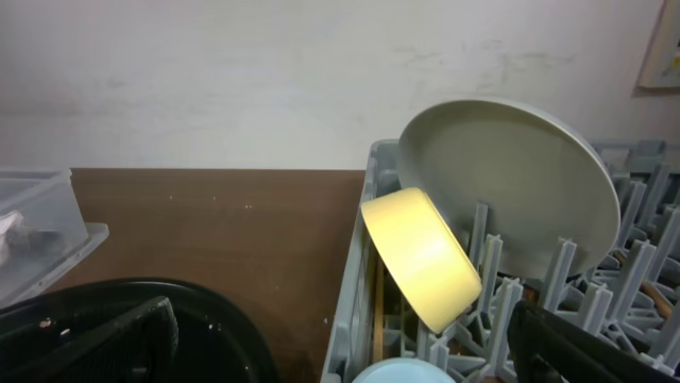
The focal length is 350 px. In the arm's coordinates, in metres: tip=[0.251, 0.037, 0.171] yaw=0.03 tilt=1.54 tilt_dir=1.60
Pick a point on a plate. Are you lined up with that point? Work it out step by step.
Plate: at (509, 182)
Going straight down, the gripper lands: below the image
Gap right in the image ~ 0.141 m
Gap up in the image ~ 0.196 m
Image right, in the arm's axes = (cos(yaw), sin(yaw)) = (cos(0.03), sin(0.03)) = (1.000, 0.030)
Image up, in the arm's axes = (-sin(yaw), cos(yaw)) = (-0.030, 1.000)
Move = gap right * image right + gap up * image up = 0.141 * (1.000, 0.030) + 0.196 * (-0.030, 1.000) = (0.135, 0.200) m
Goal = tip + move = (0.251, 0.037) + (0.135, 0.200) = (0.386, 0.237) m
Length of the move = sqrt(0.135**2 + 0.200**2) = 0.241 m
Lined up (within 0.02 m)? 0.241 >= 0.02, so no
